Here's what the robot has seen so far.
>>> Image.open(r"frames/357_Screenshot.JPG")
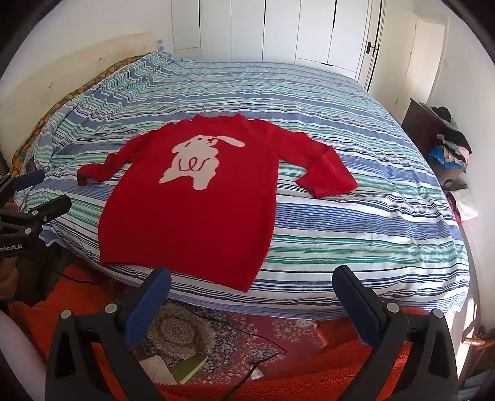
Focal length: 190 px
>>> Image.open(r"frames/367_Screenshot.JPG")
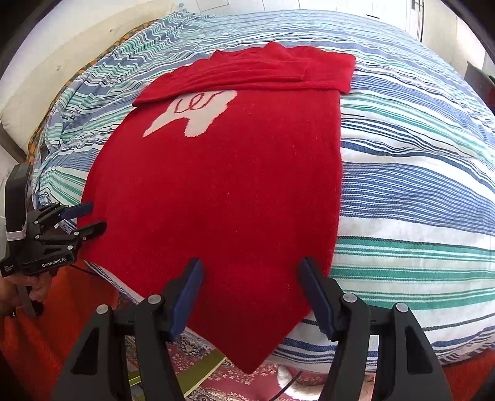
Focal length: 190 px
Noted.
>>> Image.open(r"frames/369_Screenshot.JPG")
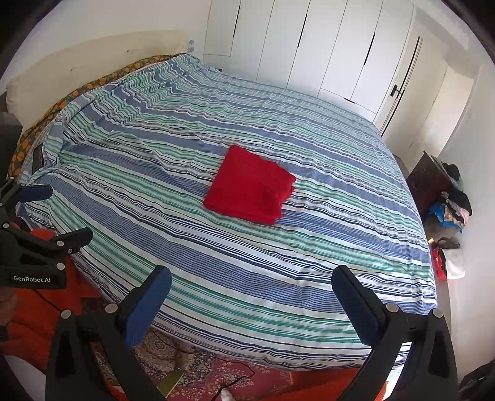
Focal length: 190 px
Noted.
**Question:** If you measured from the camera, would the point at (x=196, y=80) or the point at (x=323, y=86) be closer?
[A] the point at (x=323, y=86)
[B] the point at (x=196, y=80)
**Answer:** B

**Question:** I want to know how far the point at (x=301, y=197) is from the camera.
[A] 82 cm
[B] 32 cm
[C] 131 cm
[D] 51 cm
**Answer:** D

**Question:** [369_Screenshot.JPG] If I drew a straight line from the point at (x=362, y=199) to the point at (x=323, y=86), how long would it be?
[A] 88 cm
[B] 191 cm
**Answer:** B

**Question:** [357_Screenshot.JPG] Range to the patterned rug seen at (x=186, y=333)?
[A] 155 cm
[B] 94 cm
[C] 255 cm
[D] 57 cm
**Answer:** D

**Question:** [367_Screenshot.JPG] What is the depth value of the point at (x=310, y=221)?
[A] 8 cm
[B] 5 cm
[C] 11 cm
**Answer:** C

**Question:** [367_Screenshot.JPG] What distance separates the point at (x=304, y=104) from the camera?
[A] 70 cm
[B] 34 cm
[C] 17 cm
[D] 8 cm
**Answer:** C

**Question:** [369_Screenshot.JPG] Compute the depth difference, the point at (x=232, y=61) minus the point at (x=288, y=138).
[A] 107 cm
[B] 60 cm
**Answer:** A

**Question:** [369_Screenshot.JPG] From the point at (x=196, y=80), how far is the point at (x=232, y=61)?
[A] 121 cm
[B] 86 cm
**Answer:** A

